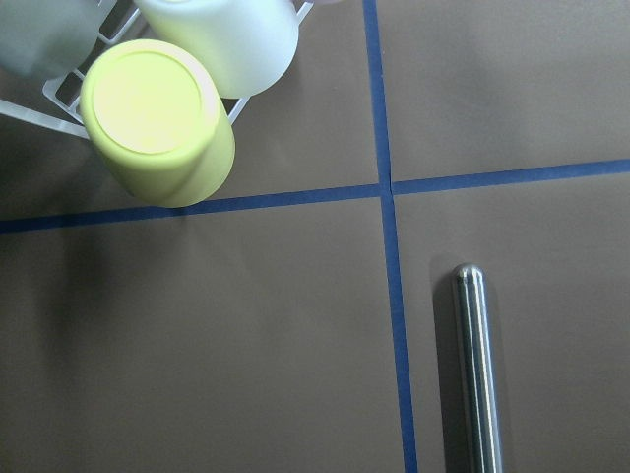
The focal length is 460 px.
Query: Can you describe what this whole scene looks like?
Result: A greyish-brown surface is divided by blue lines that cross near the middle. At the upper left, a pale yellow cup and other light-coloured cups sit on a white wire rack. A shiny metal rod comes in from the bottom edge on the right.
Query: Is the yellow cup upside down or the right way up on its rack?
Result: Upside down
Query: Work out how far the point at (525, 434) is from the camera's viewpoint. Use millimetres.
Result: 343 millimetres.
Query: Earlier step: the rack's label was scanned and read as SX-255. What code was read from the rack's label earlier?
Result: SX-255
